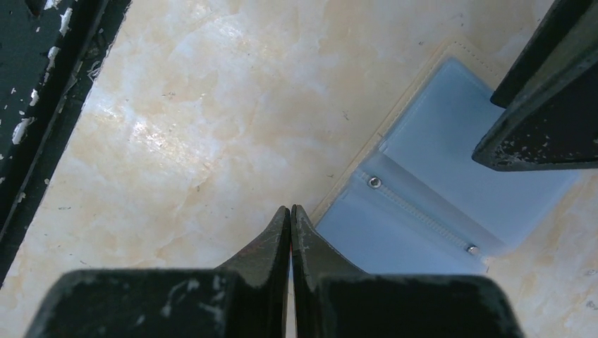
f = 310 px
Give me the depth of the spot at (62, 69). Give it in millimetres. Return JSON.
Answer:
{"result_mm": 136}
In the actual world, the spot at (8, 140) is how far from the spot at (62, 69) (millimetres)? Return JSON.
Answer:
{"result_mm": 43}
depth from camera for the spot at (259, 155)
Give it in millimetres. Return JSON.
Answer:
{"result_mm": 153}
Give an estimate of the distance between the spot at (149, 31) and the spot at (259, 155). Give it in millimetres. Return JSON.
Answer:
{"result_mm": 74}
The spot at (561, 320) is how far from the spot at (169, 27) (millimetres)? Return JSON.
Answer:
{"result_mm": 283}
